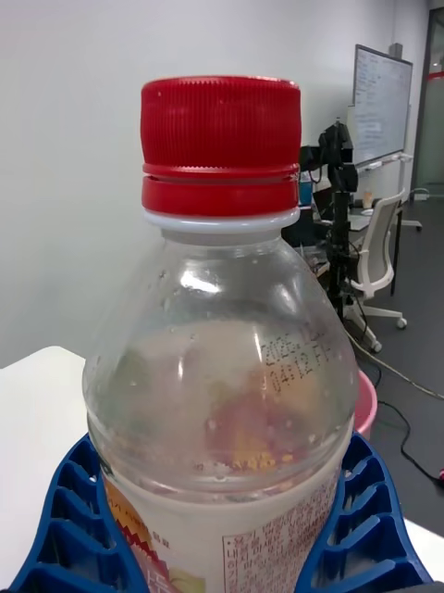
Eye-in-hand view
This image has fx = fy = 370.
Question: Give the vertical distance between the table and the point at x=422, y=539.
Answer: 0.0 cm

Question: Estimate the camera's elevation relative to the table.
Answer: 47.2 cm

